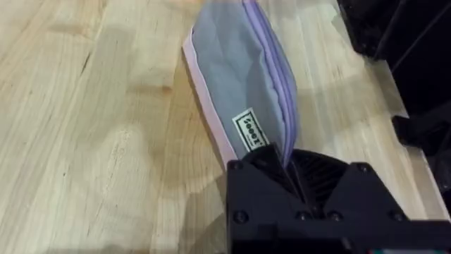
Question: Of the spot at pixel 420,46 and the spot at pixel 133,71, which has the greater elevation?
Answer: The spot at pixel 420,46.

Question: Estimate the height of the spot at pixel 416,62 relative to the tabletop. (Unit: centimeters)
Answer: 2.4 centimeters.

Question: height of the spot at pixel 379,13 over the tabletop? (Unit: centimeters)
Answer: 2.3 centimeters.

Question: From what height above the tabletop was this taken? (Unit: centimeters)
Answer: 24.0 centimeters.

